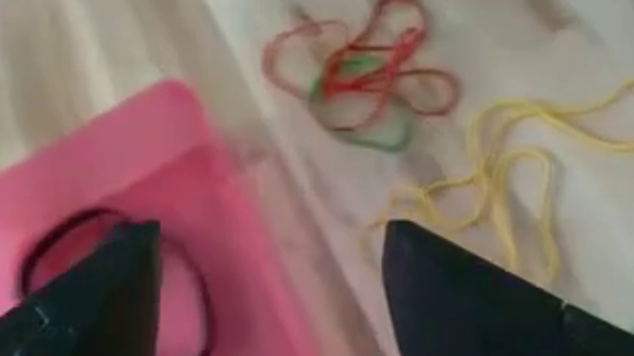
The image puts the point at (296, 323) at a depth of 35.5 cm.
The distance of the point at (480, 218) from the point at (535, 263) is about 3.4 cm.
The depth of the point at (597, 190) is 34.4 cm.
